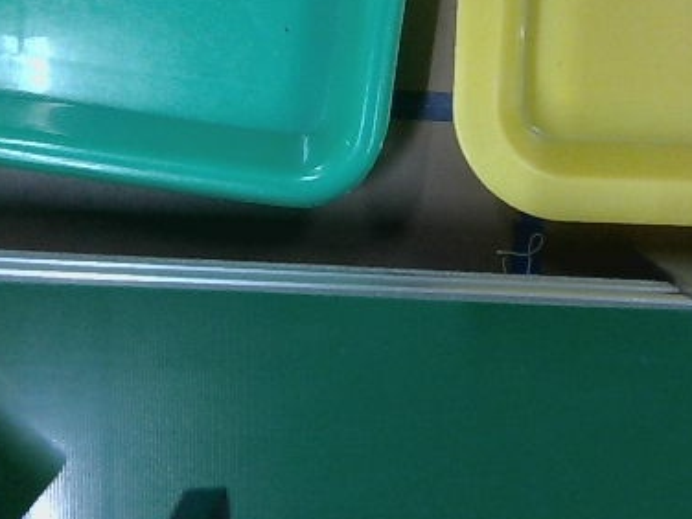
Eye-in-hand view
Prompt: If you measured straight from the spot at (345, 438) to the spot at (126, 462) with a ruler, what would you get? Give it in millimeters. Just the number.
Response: 61

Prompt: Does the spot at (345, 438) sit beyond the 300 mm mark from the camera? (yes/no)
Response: No

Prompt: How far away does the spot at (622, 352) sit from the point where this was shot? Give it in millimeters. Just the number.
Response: 230

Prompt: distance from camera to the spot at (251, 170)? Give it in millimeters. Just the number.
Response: 272

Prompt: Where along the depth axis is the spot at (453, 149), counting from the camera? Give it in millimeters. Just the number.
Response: 291

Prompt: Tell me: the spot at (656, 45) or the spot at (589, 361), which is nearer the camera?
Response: spot at (589, 361)

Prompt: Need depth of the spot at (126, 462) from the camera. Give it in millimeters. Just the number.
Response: 248

